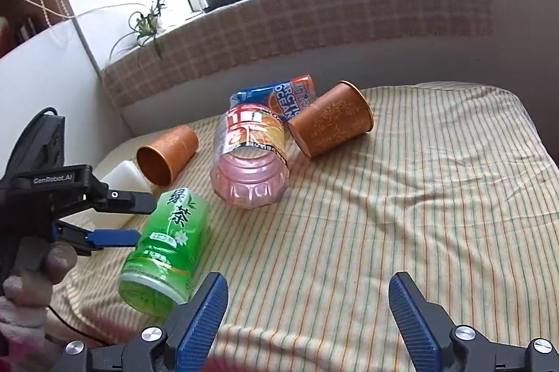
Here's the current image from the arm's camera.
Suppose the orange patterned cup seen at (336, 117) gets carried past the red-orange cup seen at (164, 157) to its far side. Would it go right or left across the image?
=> Left
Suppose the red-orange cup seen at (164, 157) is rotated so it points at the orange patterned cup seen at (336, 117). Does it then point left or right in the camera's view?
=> Right
